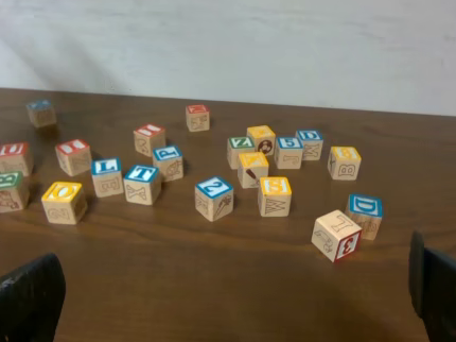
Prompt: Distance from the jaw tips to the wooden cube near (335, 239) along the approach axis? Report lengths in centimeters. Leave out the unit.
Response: 17.3

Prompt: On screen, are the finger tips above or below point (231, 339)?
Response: above

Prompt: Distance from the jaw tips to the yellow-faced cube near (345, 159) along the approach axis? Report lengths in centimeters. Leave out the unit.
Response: 29.8

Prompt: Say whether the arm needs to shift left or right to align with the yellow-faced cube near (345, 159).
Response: right

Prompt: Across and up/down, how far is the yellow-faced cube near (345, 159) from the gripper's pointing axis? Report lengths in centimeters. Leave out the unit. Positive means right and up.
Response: (12.8, -9.8)

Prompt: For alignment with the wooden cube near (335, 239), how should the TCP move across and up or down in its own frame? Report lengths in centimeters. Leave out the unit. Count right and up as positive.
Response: (8.7, -11.8)

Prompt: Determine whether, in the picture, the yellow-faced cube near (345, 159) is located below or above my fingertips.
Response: above

